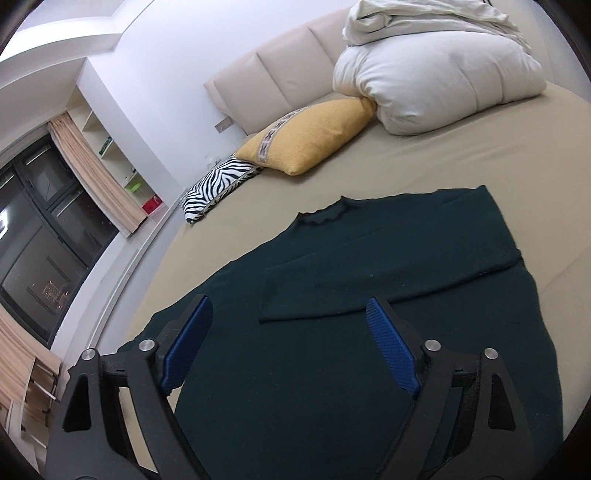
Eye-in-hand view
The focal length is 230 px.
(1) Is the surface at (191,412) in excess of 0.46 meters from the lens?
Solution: Nope
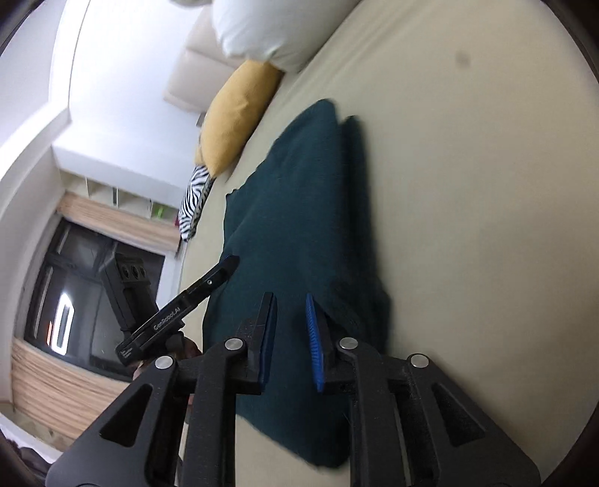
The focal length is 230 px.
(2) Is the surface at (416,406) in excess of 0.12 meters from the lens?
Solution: Nope
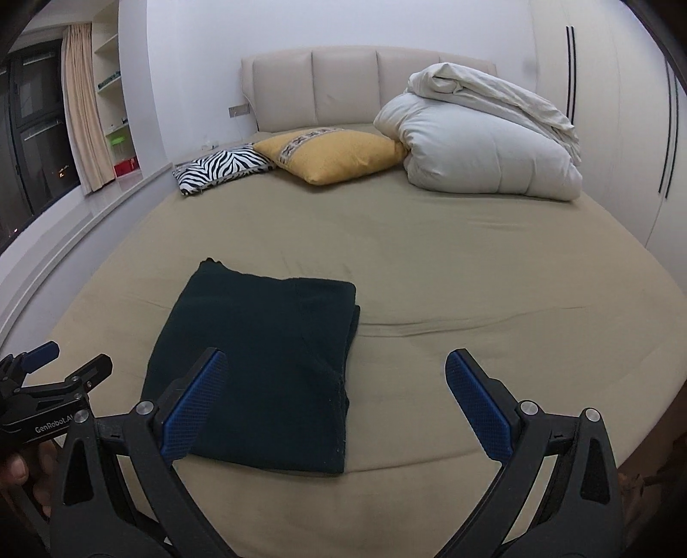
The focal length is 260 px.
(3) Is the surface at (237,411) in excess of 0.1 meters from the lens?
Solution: Yep
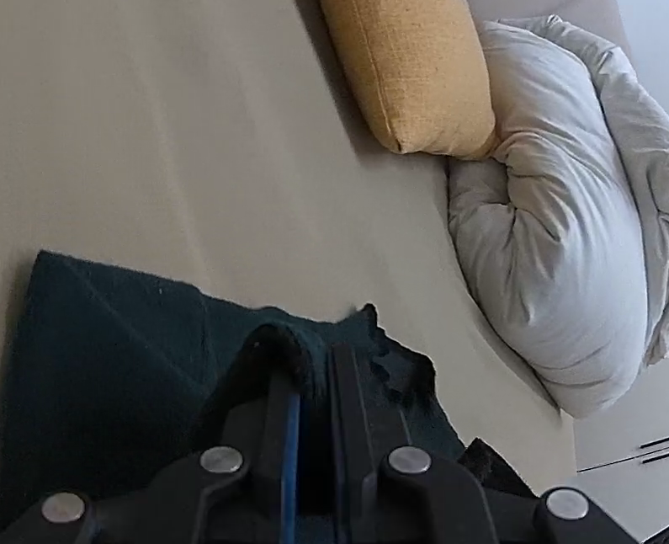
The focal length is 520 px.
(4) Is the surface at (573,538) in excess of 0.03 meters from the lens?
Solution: Yep
